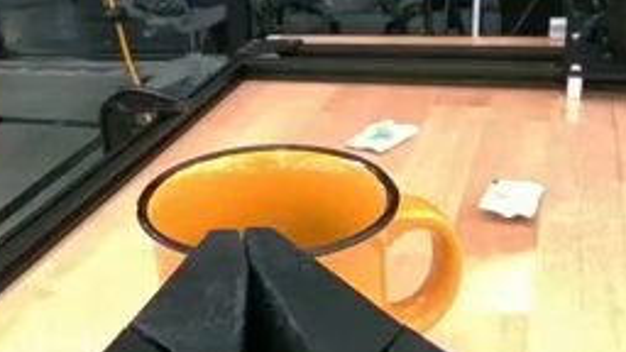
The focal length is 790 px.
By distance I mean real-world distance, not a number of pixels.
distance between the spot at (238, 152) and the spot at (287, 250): 30.2 centimeters
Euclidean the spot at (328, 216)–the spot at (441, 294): 6.3 centimeters
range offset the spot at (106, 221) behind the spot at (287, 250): 44.4 centimeters
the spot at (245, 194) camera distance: 39.9 centimeters
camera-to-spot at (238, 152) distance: 39.9 centimeters
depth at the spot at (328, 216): 38.8 centimeters
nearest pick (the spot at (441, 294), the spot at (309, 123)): the spot at (441, 294)
